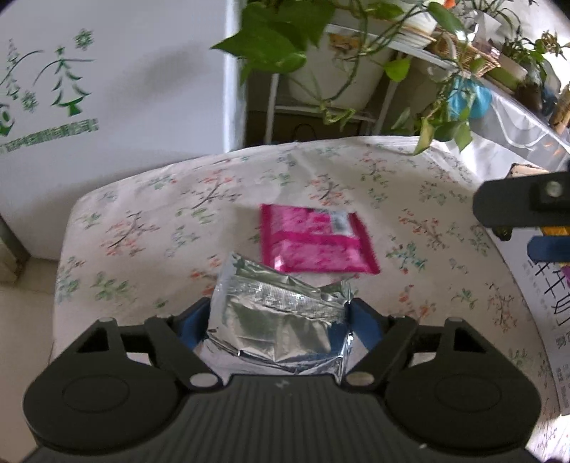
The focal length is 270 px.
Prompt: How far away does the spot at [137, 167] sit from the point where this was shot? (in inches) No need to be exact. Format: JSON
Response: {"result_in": 11}

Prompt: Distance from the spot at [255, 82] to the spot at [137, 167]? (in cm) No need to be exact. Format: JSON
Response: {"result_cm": 32}

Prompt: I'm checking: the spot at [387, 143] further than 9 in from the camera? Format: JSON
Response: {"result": true}

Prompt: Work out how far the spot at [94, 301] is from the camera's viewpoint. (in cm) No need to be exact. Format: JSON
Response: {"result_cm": 16}

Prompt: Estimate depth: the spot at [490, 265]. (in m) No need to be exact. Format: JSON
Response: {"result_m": 0.22}

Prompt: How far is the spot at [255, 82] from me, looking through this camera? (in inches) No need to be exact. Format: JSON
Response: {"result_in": 18}

